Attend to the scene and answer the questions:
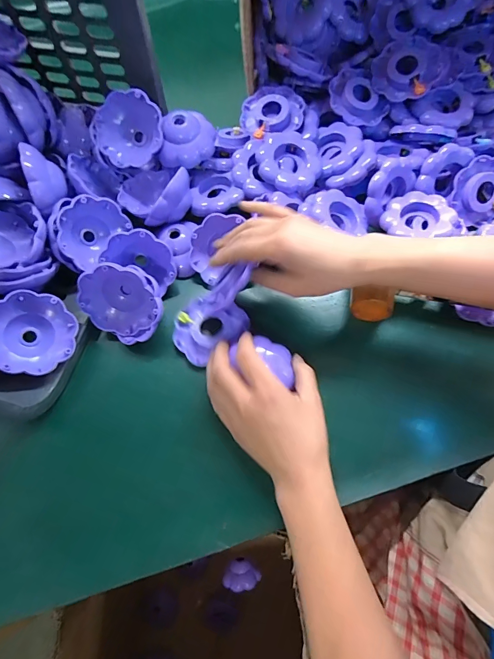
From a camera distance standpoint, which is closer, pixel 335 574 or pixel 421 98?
pixel 335 574

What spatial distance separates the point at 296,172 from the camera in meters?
0.47

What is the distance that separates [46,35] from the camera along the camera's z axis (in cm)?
41.8

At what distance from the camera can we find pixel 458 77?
0.48 metres

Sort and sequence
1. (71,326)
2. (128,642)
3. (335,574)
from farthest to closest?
(128,642) → (71,326) → (335,574)

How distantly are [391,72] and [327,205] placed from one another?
0.22 meters

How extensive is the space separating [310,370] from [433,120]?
0.39 metres

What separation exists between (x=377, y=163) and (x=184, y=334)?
1.108 ft

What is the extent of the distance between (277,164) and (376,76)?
0.19 meters

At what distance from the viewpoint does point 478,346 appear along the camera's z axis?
1.363 ft

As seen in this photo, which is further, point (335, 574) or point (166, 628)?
point (166, 628)

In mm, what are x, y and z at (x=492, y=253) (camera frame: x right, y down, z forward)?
(217, -67, 311)

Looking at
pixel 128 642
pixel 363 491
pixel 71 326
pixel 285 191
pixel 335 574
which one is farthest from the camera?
pixel 128 642

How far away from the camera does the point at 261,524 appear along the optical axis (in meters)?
0.33

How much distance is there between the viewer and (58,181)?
0.40 meters

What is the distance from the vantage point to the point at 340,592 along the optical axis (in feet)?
0.86

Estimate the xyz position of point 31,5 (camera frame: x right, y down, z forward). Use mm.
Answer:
(-239, -359, 390)

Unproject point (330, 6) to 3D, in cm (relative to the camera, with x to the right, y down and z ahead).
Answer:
(11.4, -44.0, 47.9)

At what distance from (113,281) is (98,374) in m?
0.11

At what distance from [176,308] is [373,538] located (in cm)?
35.7

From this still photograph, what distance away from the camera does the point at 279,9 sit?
19.60 inches

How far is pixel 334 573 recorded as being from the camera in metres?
0.27

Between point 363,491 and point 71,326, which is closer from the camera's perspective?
point 363,491
